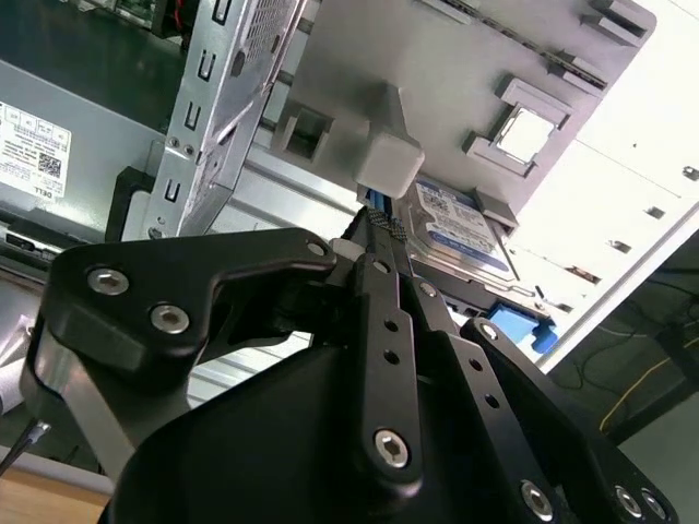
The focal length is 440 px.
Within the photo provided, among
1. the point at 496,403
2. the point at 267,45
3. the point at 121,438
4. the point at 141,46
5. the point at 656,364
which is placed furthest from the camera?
the point at 656,364

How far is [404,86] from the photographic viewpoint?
0.326 meters

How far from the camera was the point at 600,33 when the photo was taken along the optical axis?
0.299 meters

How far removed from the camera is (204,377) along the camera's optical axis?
51.5 centimetres

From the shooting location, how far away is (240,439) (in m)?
0.062

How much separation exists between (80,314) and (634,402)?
206.4 centimetres

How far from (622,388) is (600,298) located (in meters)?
1.515

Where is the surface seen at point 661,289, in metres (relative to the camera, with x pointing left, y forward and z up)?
(-1.008, 1.376, -0.096)

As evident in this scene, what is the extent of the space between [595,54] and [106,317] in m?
0.359

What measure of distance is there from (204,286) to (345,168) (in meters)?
0.297

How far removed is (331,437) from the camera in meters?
0.070

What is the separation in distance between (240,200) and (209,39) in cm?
23.3

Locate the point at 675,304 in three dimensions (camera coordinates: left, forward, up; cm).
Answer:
(-107.6, 140.5, -14.5)

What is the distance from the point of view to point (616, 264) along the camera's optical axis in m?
0.410

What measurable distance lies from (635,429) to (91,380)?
215.0 cm

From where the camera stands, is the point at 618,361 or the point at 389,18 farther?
the point at 618,361

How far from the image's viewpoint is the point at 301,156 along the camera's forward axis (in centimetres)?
32.2

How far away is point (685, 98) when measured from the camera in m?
0.330

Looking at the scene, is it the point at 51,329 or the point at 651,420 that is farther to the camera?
the point at 651,420

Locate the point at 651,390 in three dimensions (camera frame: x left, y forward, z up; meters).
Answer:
(-1.166, 1.642, -0.500)

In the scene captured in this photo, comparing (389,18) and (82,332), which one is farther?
(389,18)

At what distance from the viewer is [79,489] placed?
1400 millimetres

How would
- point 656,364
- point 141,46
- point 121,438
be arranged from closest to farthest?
1. point 121,438
2. point 141,46
3. point 656,364
